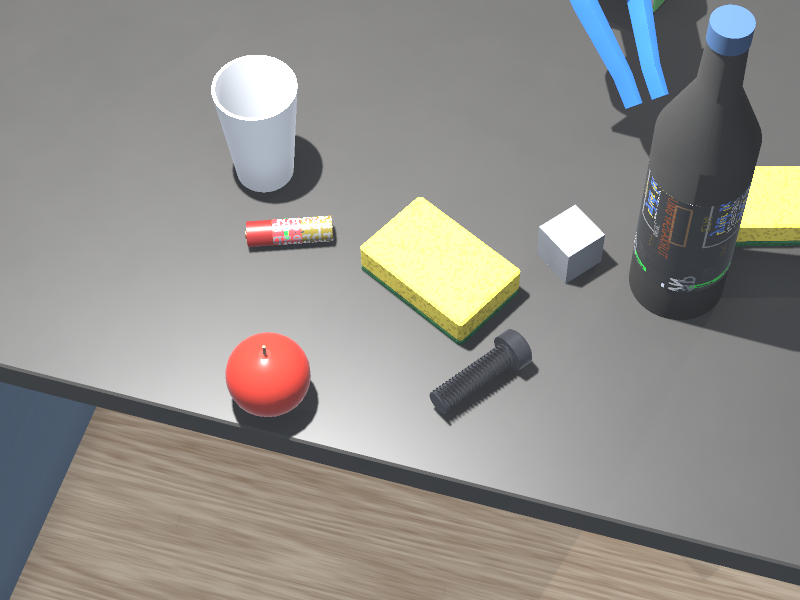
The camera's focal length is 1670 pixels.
From the camera's point of view, is the battery at <289, 231> or the bottle at <698, 179> farther away?
Answer:
The battery is further away.
Find the depth of the bolt at <483, 370>.
Answer:
1.27 meters.
Based on this photo, what's the distance between the bottle at <698, 179> and the battery at <289, 231>?
Answer:
Looks like 0.35 meters.
What's the z-distance of the sponge at <440, 270> from the camera?
Answer:
1.31 meters.
Quick one: depth of the spot at pixel <516, 267>?
Answer:
Around 1.31 meters.
Tell me the distance from the camera to the spot at pixel <415, 282>.
Answer:
Its depth is about 1.31 meters.
